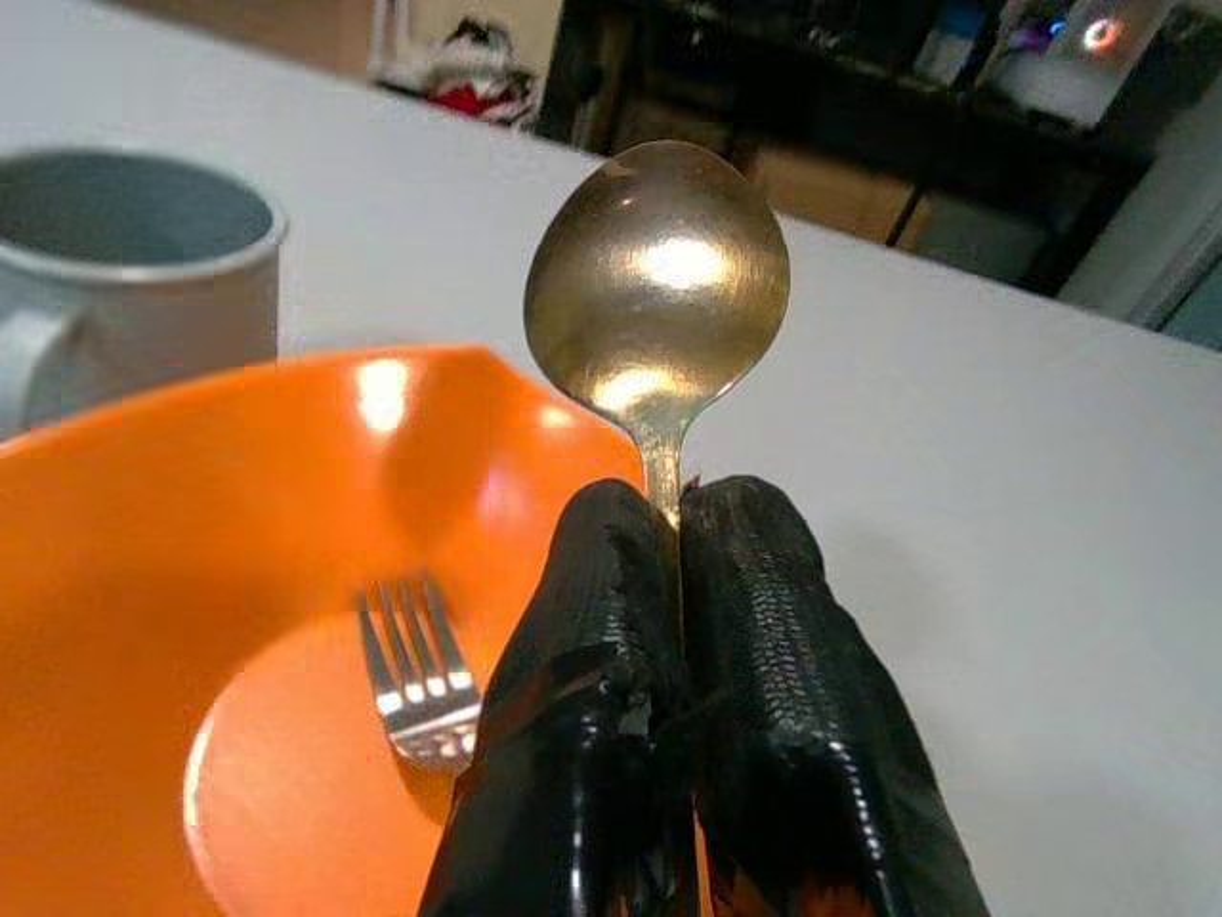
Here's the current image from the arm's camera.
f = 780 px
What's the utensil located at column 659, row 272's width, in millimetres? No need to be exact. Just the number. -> 39
